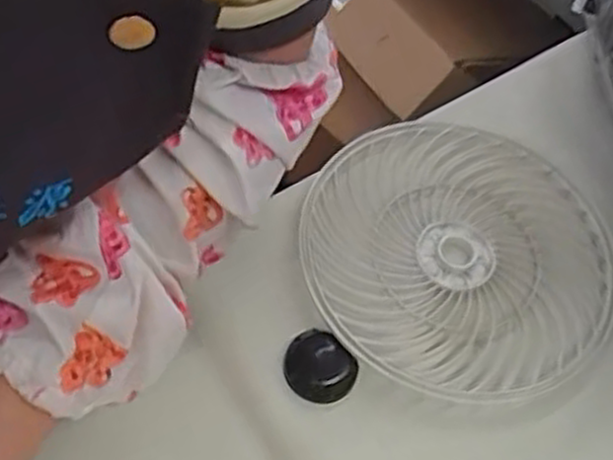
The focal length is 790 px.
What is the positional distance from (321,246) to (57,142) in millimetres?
250

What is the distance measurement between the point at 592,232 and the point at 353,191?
14.8cm

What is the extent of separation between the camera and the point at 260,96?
1.032 feet

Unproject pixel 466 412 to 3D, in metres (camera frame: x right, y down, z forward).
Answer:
(0.086, 0.098, 0.426)

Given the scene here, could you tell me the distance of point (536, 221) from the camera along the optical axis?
490 millimetres

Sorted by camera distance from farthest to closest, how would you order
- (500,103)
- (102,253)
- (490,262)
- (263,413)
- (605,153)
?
1. (500,103)
2. (605,153)
3. (490,262)
4. (263,413)
5. (102,253)

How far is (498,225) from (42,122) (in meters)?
0.33

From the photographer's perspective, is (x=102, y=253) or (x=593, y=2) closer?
(x=102, y=253)

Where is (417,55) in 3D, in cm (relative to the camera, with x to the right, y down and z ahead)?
(11.1, -17.6, 79.8)

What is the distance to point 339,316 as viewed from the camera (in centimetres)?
43.1

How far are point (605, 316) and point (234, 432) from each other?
0.22 m

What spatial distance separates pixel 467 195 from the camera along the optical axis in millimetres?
493

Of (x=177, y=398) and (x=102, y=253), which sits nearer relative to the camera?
(x=102, y=253)

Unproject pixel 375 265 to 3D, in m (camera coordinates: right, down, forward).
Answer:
(0.040, 0.020, 0.459)

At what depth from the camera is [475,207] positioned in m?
0.49

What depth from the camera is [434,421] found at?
430 millimetres

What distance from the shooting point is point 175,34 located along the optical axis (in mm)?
208

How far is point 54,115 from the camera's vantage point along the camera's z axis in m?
0.21

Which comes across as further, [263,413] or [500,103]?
[500,103]

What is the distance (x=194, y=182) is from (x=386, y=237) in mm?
186

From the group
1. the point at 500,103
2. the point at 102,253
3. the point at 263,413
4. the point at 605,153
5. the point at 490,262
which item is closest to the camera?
the point at 102,253

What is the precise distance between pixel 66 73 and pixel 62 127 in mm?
18

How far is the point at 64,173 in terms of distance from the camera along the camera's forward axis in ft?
0.76
